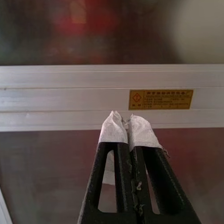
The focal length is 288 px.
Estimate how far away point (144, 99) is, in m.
0.391
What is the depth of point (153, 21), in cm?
33.7
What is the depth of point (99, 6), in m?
0.325
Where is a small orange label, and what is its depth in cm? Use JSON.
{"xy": [160, 99], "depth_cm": 39.2}
